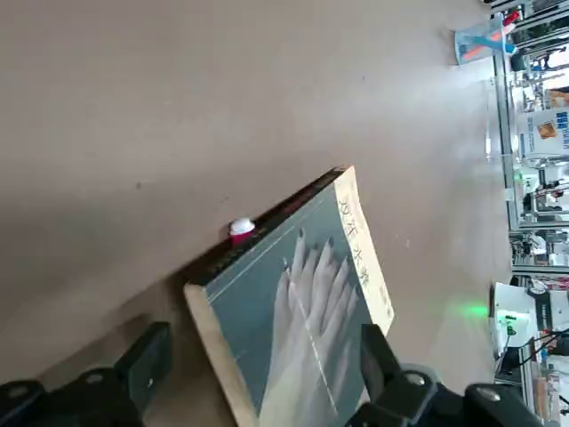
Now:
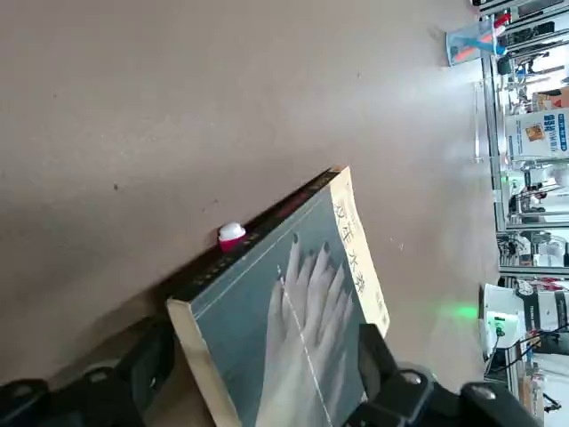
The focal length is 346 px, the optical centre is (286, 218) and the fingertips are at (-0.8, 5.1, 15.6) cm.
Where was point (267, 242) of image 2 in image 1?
[274, 235]
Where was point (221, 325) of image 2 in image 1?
[233, 309]
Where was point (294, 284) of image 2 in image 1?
[300, 275]
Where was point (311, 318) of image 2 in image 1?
[316, 307]
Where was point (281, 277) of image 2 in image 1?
[287, 268]
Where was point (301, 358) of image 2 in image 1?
[306, 344]
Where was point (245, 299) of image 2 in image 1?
[254, 286]
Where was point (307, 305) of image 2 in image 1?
[312, 295]
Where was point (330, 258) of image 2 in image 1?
[334, 252]
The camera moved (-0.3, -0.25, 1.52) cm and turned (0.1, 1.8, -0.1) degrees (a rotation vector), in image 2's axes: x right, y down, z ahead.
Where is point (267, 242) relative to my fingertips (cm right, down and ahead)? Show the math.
Match in image 1: (274, 235)
Lens distortion: small
Corrected for the turn = (274, 235) rotated by (-0.1, -1.8, 0.1) degrees = (263, 236)
Shift in y = 236 - 242 = -6 px, too small to triangulate
Depth by eye ≈ 18.2 cm
Right of the camera = (x - centre x) · depth / focal length = (267 - 286) · 18.2 / 346 = -1.0 cm
Down from the camera = (y - centre y) · depth / focal length = (242 - 218) · 18.2 / 346 = 1.3 cm
Offset = (right, down, depth) - fingertips = (-1.0, 1.3, 18.2) - (-0.8, 5.1, 15.6) = (-0.2, -3.8, 2.6) cm
Between the fingers? no
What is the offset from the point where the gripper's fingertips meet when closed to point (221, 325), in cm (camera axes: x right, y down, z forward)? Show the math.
Match in image 1: (233, 309)
Lens distortion: small
Corrected for the turn = (233, 309) rotated by (-0.1, -1.8, 0.1) degrees = (222, 310)
Shift in y = 310 - 325 = -15 px
Pixels from centre = 310 - 218 = 92 px
Depth = (focal length · move down - pixels from centre · move ahead) / shift = (346 · (-0.25) - 92 · 1.52) / (-15) = (-86.5 - 139.84) / (-15) = -226.34 / (-15) = 15.1 cm
Right of the camera = (x - centre x) · depth / focal length = (221 - 286) · 15.1 / 346 = -2.8 cm
Down from the camera = (y - centre y) · depth / focal length = (325 - 218) · 15.1 / 346 = 4.7 cm
Offset = (right, down, depth) - fingertips = (-2.8, 4.7, 15.1) - (-0.8, 5.1, 15.6) = (-2.0, -0.4, -0.5) cm
Between the fingers? yes
